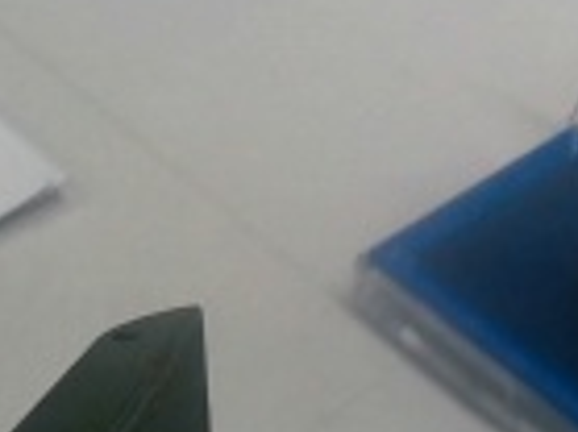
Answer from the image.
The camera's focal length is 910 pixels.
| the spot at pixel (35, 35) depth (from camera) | 32.4 cm. |
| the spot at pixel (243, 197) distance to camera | 26.2 cm. |
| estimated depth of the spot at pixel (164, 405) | 8.6 cm. |
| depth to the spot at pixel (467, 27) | 33.1 cm. |
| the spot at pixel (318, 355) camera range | 22.0 cm. |
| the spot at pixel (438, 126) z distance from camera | 28.7 cm. |
